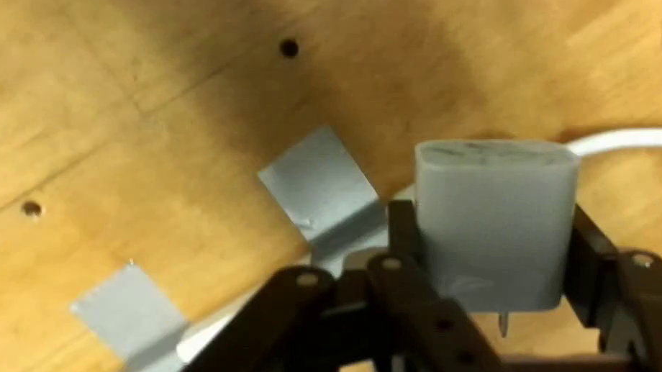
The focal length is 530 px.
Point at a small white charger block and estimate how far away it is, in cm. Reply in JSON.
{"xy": [496, 185], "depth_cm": 14.0}
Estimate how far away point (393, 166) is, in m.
0.28
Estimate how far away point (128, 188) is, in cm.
27.6
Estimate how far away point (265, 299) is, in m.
0.11
